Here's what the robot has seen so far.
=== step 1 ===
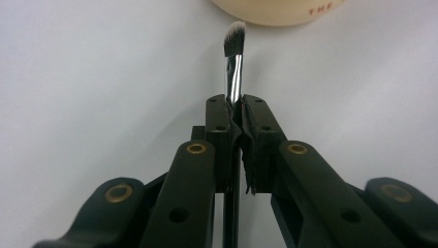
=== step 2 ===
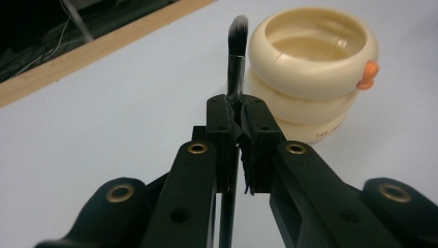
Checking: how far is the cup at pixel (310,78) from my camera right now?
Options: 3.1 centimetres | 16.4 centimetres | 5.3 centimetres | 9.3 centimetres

16.4 centimetres

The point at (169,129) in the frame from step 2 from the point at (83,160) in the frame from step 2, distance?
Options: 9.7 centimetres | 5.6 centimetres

9.7 centimetres

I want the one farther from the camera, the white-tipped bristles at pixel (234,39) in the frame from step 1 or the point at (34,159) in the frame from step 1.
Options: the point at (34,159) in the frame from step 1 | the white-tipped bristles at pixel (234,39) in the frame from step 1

the point at (34,159) in the frame from step 1

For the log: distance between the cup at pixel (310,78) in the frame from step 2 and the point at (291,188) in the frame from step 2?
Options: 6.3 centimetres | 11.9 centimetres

11.9 centimetres

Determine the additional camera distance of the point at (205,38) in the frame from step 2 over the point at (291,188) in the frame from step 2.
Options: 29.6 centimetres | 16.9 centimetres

29.6 centimetres

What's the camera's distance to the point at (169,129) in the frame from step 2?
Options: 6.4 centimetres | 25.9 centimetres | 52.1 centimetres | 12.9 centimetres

25.9 centimetres

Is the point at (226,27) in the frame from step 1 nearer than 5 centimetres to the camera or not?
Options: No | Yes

No

